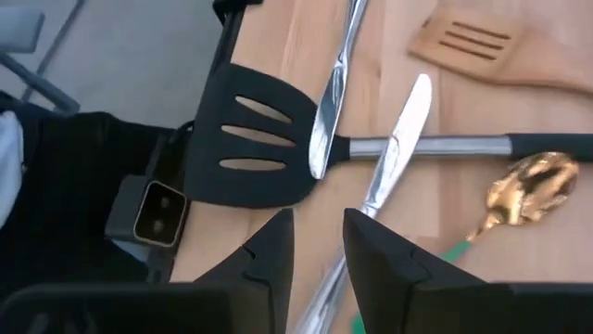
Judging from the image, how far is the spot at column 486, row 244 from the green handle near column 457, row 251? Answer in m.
around 0.019 m
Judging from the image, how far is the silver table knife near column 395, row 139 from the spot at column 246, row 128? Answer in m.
around 0.112 m
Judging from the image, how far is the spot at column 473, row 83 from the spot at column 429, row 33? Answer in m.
around 0.060 m
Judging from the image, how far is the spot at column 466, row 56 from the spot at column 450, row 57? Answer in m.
around 0.012 m
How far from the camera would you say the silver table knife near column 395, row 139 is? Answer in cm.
around 21.8 cm
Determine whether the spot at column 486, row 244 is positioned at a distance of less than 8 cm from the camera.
no
